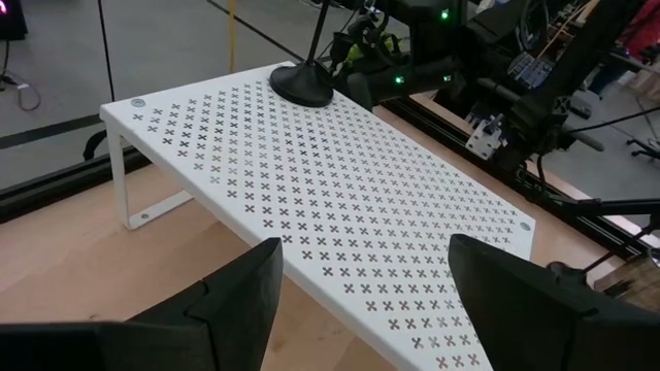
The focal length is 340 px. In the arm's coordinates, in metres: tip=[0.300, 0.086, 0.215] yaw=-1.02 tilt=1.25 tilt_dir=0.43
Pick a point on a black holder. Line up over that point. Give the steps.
Black holder: pixel (299, 81)
Spot straight below the gripper: (292, 354)
Offset right in the picture ≈ -0.026 m (measured in the arm's xy plane; from this camera angle, the point appears right of the landing spot)
Offset up in the picture ≈ 0.252 m
Picture right, in the arm's axes = (cos(yaw), sin(yaw)) = (cos(-1.02), sin(-1.02)) = (0.523, -0.852)
Picture up, in the arm's axes = (-sin(yaw), cos(yaw)) = (0.852, 0.523)
Move = offset right × picture right + offset up × picture up = -0.026 × (0.523, -0.852) + 0.252 × (0.852, 0.523) = (0.201, 0.154) m
New position = tip + move = (0.300, 0.086) + (0.201, 0.154) = (0.501, 0.240) m
Length of the move = √(0.201² + 0.154²) = 0.253 m
Lined up already (within 0.02 m)? 0.253 ≥ 0.02, so no
